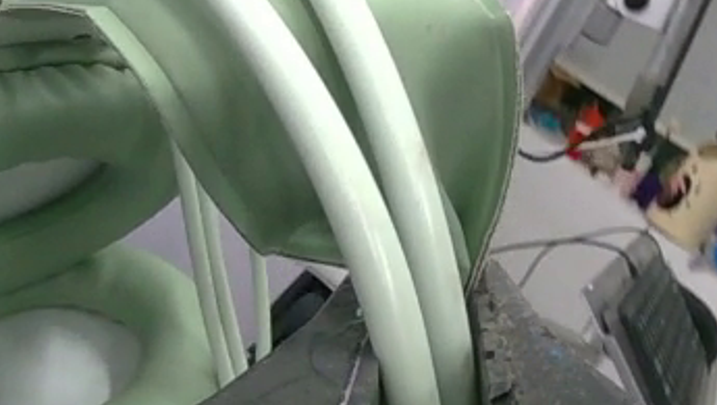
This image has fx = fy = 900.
Compute the depth of pixel (479, 339) in camera coordinates. Use millimetres. No need to be exact. -> 109
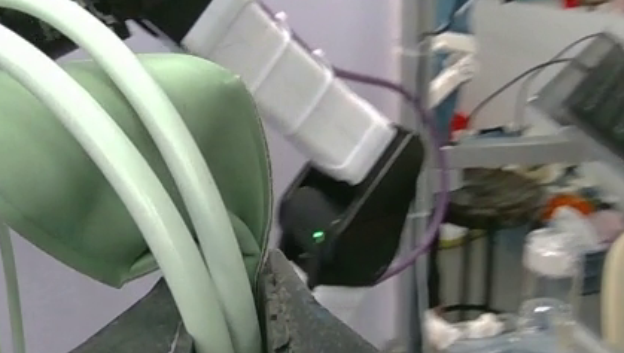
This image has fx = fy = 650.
Compute the depth of pixel (294, 317) in camera coordinates. Use millimetres. No need to be exact. -> 102
